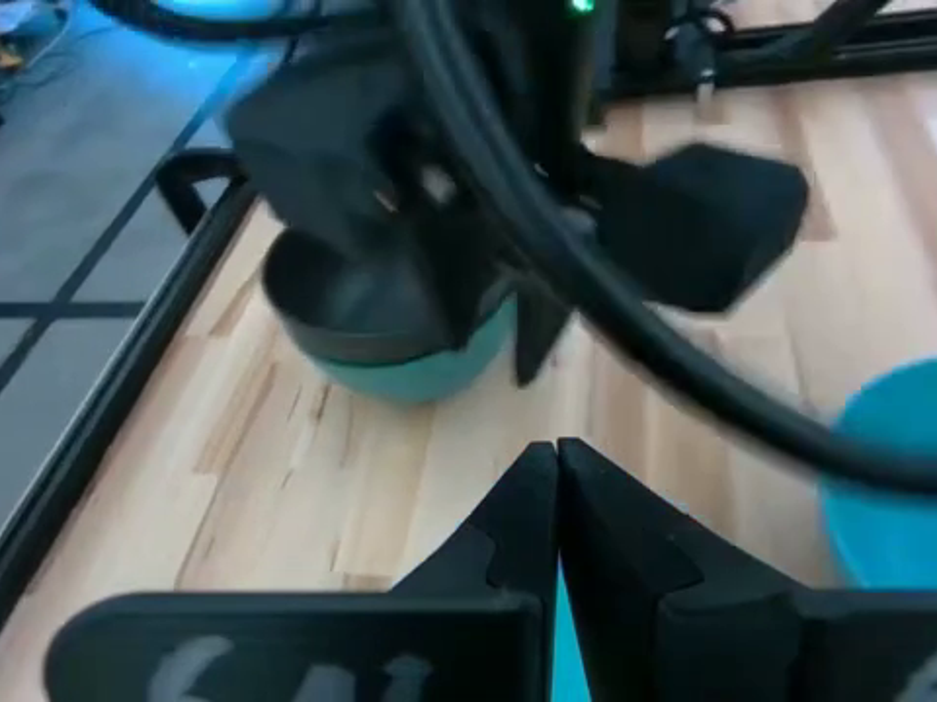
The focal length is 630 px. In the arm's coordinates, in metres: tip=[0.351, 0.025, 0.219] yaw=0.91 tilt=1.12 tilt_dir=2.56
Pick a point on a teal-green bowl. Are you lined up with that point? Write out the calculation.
Teal-green bowl: pixel (410, 381)
Spot straight below the gripper: below the picture
Error right in the picture ≈ -0.082 m
Error up in the picture ≈ 0.173 m
Picture right, in the arm's axes = (cos(yaw), sin(yaw)) = (cos(0.91), sin(0.91)) = (0.614, 0.790)
Picture up, in the arm's axes = (-sin(yaw), cos(yaw)) = (-0.790, 0.614)
Move = error right × picture right + error up × picture up = -0.082 × (0.614, 0.790) + 0.173 × (-0.790, 0.614) = (-0.187, 0.041) m
New position = tip + move = (0.351, 0.025) + (-0.187, 0.041) = (0.164, 0.066) m
Distance to move = √((-0.187)² + 0.041²) = 0.191 m
Lined up (within 0.02 m)? 0.191 ≥ 0.02, so no
